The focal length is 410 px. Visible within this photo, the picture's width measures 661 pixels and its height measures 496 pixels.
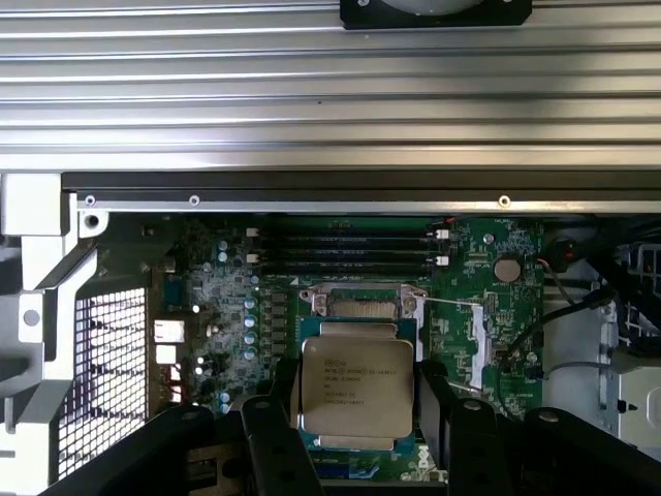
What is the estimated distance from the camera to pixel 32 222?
189 mm

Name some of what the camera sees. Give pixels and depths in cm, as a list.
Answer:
- cpu [356,381]: 13.9 cm

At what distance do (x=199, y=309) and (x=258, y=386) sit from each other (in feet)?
0.263

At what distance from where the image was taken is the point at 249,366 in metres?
0.336

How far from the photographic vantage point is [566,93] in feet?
1.118

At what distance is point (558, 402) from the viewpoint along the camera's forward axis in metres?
0.335

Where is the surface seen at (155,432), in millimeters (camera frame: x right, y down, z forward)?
(-39, 40, 90)

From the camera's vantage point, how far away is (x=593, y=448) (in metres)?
0.084

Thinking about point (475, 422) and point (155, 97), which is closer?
point (475, 422)

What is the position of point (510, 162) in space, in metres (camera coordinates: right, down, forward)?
(0.154, -0.076, 0.345)

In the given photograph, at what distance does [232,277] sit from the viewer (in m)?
0.337

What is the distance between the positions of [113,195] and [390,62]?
264 millimetres

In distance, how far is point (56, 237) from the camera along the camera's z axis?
0.190 m

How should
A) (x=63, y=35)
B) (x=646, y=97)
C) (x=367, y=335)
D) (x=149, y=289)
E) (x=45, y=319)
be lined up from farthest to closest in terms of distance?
1. (x=63, y=35)
2. (x=646, y=97)
3. (x=149, y=289)
4. (x=45, y=319)
5. (x=367, y=335)

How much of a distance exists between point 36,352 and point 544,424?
41.1 centimetres

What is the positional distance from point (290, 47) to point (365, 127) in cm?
9.7

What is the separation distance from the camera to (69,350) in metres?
0.204

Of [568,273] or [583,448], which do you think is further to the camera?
[568,273]
